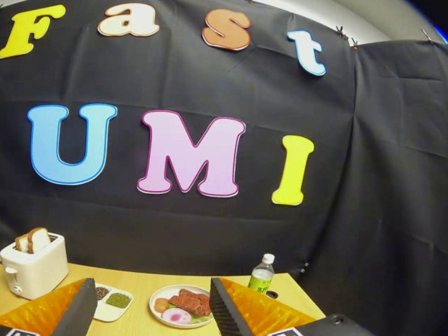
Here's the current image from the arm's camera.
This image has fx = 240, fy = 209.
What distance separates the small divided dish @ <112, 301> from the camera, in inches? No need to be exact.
About 19 inches.
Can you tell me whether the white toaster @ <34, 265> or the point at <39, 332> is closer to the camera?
The point at <39, 332>, it seems.
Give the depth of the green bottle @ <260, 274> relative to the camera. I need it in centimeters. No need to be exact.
Roughly 54 centimeters.
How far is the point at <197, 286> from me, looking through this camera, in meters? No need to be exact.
0.63 meters.
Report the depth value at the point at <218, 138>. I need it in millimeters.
That's 761 millimeters.
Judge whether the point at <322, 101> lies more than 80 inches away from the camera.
No.
